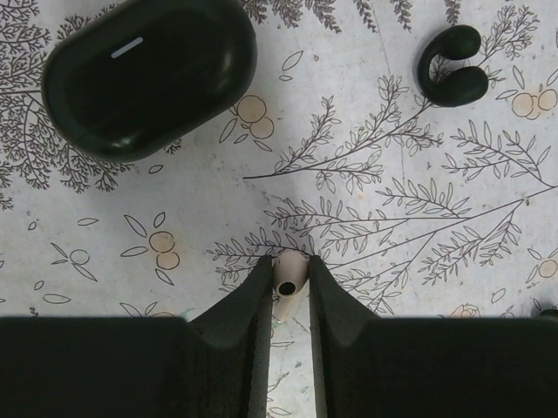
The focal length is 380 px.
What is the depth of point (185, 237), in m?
0.145
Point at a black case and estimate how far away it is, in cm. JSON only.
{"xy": [128, 100], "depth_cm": 10.7}
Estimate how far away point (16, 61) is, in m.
0.120
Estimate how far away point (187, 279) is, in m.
0.151
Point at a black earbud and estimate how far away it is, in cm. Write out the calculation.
Position in the image: (461, 87)
Edge pixels: (444, 30), (458, 105)
Apparent size = sqrt((458 - 444)^2 + (105 - 30)^2) = 76 px
Physical size: about 2.6 cm
Distance = focal length * physical size / apparent size = 380 * 2.6 / 76 = 13.0 cm
